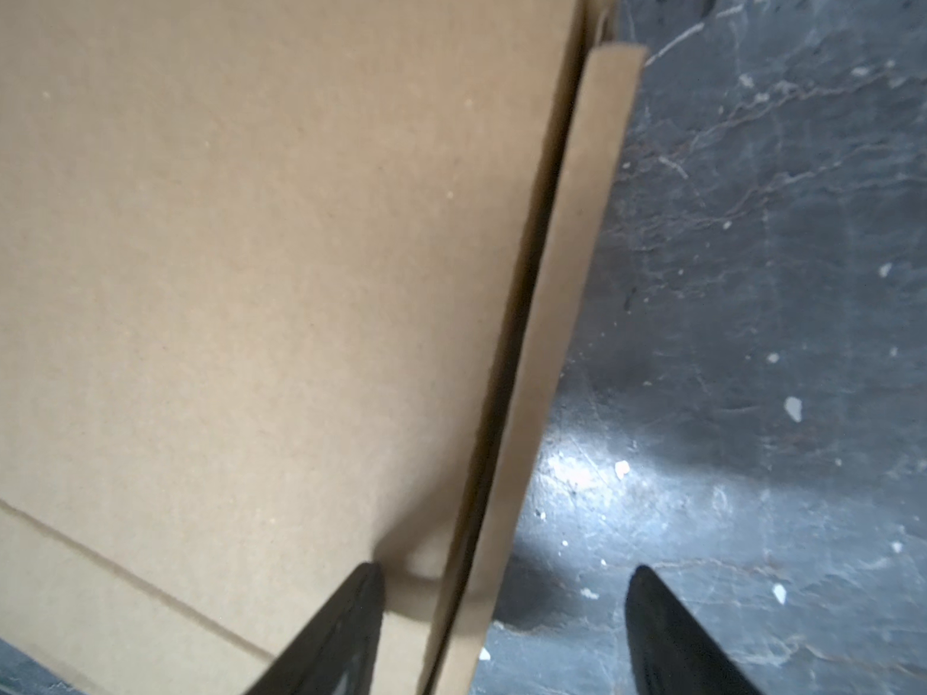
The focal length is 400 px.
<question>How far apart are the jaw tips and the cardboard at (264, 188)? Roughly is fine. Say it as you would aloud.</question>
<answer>Ten centimetres.</answer>
